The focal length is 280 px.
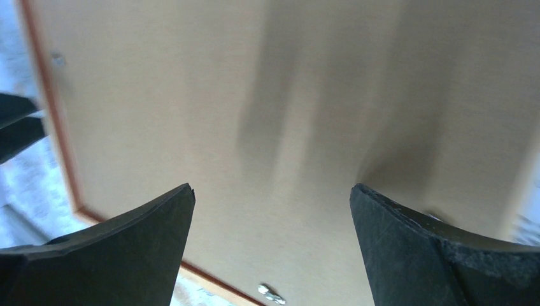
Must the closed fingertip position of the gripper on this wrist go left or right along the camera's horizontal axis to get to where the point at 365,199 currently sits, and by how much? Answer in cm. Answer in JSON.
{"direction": "right", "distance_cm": 4.3}

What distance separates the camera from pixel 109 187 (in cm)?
32.2

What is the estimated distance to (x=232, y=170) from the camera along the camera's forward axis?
0.709 ft

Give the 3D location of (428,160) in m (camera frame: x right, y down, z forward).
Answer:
(0.079, 0.002, 0.139)

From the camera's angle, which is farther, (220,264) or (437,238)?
(220,264)

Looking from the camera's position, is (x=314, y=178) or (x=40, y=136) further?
(x=40, y=136)

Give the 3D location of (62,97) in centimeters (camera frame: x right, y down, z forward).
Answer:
(-24.1, -6.7, 31.2)

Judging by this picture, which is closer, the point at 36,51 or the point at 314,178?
the point at 314,178

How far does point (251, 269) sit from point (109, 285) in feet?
0.591

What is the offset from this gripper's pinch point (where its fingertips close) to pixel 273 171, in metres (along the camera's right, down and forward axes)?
(0.001, -0.008, 0.046)

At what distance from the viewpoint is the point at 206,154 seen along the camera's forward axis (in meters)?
0.225

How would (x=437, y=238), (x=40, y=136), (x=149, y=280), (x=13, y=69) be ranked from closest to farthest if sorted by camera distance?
(x=437, y=238)
(x=149, y=280)
(x=40, y=136)
(x=13, y=69)

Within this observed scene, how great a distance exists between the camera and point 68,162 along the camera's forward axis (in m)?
0.348

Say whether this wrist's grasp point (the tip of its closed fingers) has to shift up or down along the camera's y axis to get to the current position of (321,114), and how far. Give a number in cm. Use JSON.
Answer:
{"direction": "up", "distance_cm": 4.3}

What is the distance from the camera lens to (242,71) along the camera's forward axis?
18.4 cm

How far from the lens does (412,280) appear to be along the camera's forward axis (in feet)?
0.272

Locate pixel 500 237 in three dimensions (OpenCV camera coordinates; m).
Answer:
(0.111, 0.040, 0.133)

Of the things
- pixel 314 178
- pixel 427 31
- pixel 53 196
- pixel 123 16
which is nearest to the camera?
pixel 427 31

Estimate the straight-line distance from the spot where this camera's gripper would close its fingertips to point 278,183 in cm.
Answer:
4.8

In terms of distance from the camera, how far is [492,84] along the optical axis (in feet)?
0.382

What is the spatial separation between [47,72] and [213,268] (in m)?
0.286

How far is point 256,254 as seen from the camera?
23.1 centimetres

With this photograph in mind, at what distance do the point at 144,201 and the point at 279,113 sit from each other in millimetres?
198

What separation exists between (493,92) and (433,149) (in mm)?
34

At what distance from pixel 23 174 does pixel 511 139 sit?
2.044ft

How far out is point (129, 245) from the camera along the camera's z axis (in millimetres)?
84

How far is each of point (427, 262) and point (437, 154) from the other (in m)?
0.079
